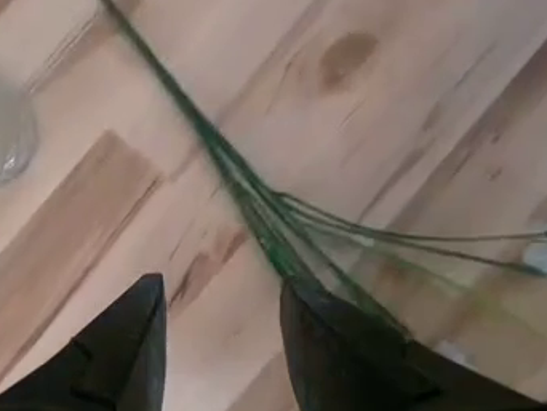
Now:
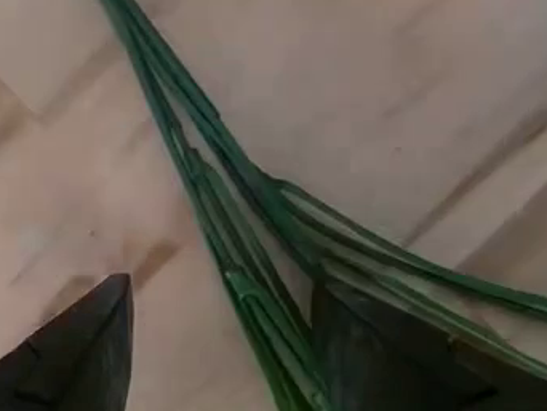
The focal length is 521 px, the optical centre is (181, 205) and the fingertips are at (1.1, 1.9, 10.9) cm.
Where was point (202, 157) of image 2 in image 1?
[243, 188]
